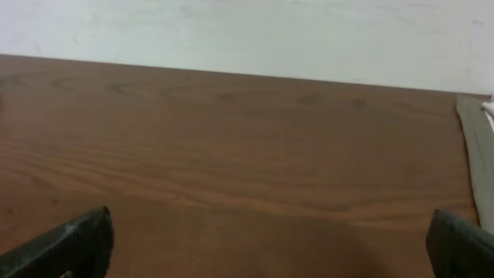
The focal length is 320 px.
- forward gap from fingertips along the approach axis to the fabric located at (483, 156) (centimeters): 28.1
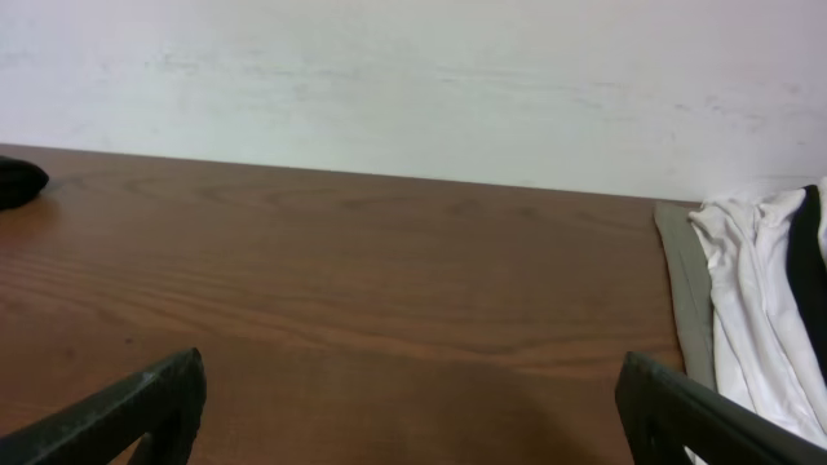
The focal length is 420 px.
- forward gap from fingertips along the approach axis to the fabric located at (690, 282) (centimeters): 28.1
